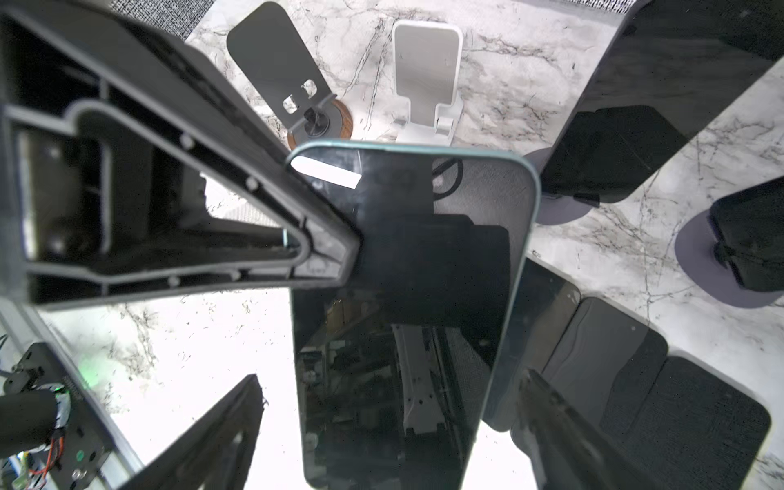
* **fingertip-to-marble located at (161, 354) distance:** 384 mm.
